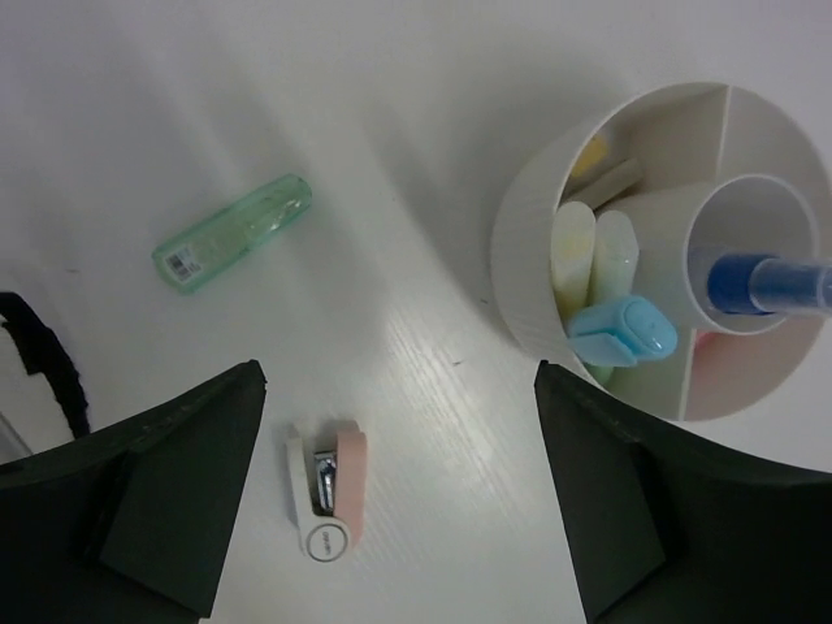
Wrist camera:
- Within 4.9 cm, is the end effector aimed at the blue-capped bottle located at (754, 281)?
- no
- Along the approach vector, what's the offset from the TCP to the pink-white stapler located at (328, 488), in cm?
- ~2.1 cm
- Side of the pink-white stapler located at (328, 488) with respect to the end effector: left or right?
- left
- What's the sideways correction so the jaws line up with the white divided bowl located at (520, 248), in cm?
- 5.2 cm to the right
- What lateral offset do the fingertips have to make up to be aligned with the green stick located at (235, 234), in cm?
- 8.5 cm to the left
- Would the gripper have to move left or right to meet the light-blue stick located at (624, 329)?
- right
